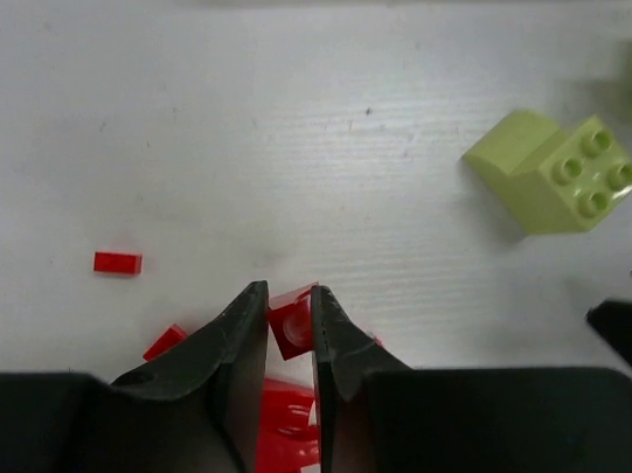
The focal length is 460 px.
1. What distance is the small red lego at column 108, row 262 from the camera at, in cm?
17 centimeters
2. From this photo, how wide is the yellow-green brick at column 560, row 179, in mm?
48 millimeters
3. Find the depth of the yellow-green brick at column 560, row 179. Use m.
0.16 meters
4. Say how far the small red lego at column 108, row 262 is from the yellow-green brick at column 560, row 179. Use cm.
17 centimeters
